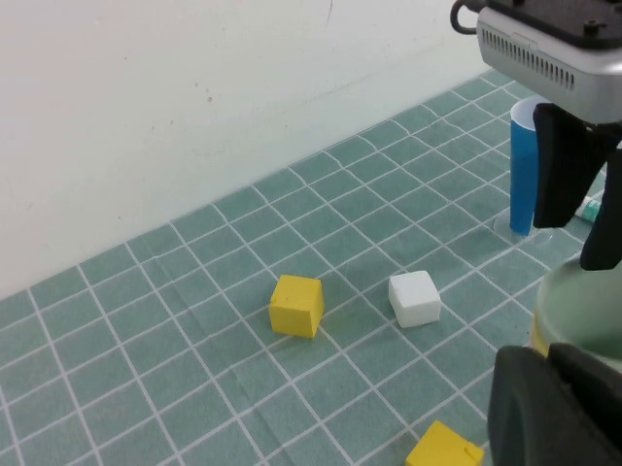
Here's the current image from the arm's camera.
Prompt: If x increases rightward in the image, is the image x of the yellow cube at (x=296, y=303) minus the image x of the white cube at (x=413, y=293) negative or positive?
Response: negative

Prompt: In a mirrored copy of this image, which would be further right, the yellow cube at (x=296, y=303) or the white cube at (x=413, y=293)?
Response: the yellow cube

